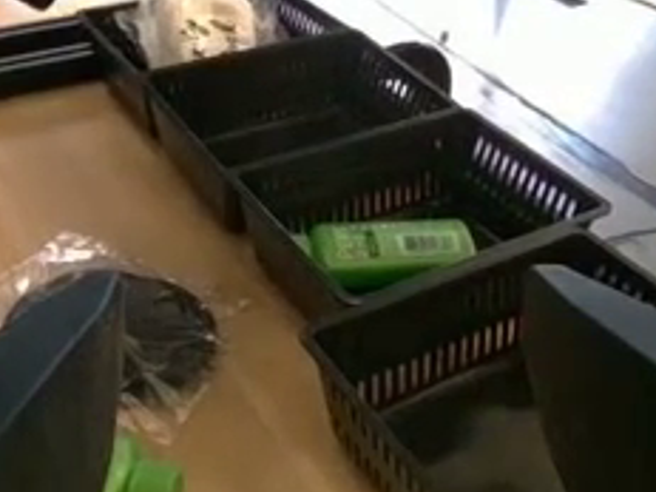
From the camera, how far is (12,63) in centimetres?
60.8

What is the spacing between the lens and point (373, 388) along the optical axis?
40.1 cm

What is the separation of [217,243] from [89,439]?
0.406 m

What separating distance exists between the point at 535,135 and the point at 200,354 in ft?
6.586

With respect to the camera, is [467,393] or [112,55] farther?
[112,55]

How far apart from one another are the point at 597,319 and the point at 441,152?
0.437 meters

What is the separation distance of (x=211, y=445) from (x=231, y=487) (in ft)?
0.073

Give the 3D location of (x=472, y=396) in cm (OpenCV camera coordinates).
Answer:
(6.2, 6.5, 42.1)

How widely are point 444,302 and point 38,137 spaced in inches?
11.60

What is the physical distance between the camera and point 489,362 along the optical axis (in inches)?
17.24

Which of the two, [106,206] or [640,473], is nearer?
[640,473]

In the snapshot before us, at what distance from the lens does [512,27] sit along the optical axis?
113.27 inches

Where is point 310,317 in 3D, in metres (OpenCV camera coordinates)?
(-0.009, 0.032, 0.440)

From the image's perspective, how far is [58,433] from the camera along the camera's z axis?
0.263 ft

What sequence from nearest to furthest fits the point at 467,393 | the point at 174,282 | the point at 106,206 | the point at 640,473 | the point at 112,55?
1. the point at 640,473
2. the point at 467,393
3. the point at 174,282
4. the point at 106,206
5. the point at 112,55

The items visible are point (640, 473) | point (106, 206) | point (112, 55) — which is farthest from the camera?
point (112, 55)

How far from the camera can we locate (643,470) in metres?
0.086

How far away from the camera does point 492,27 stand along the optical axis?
2.867 m

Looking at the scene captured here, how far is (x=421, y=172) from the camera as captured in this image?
1.728 feet

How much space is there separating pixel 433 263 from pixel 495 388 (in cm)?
6.8

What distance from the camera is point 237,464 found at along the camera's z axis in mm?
380

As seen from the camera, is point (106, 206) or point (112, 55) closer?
point (106, 206)

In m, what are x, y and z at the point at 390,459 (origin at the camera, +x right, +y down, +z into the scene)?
(0.021, 0.075, 0.344)
